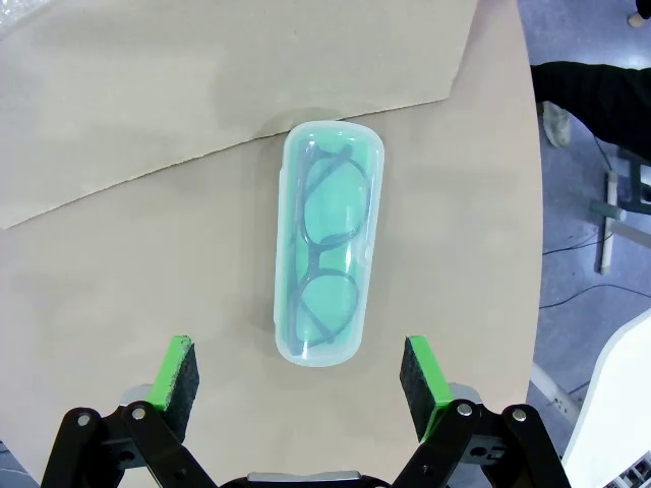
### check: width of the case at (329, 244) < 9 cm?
Yes

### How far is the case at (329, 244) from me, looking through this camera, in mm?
224 mm

